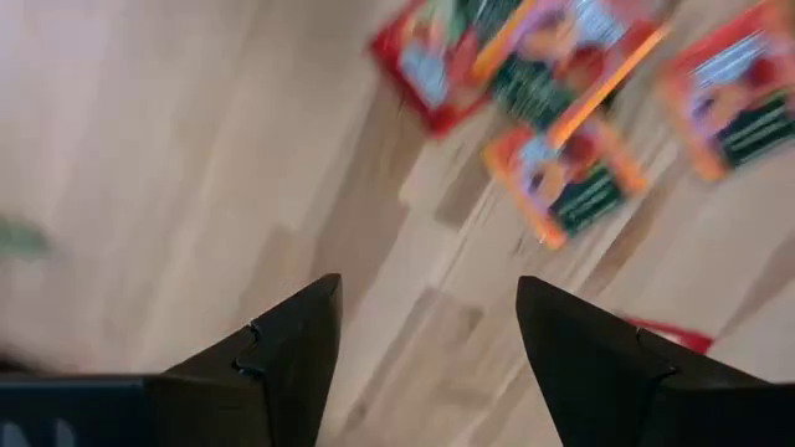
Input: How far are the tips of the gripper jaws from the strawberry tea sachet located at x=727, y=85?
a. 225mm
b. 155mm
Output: a.
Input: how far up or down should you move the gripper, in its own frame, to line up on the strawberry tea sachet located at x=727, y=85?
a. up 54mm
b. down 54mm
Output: a.
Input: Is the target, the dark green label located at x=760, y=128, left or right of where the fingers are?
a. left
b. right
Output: b.
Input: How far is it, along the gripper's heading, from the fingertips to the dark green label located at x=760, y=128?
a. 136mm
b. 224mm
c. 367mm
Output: a.
